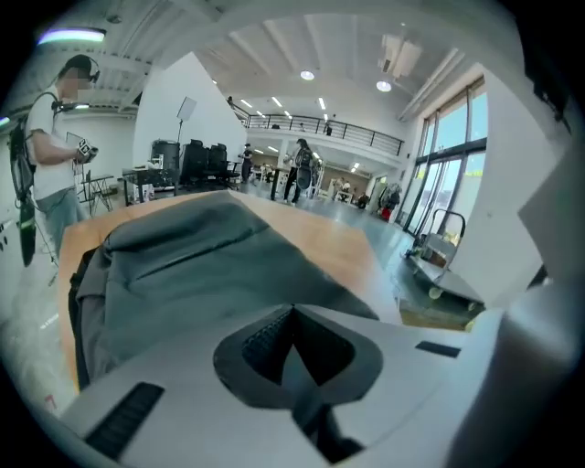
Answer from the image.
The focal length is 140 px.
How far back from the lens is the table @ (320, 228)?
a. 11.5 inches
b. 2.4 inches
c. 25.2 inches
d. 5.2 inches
c
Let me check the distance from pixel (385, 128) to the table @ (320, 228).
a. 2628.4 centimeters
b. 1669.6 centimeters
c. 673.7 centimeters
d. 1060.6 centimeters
c
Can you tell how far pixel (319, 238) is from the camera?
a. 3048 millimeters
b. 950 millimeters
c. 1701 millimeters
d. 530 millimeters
d
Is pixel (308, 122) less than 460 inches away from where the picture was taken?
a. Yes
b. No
a
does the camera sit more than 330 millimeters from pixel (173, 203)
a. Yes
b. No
a
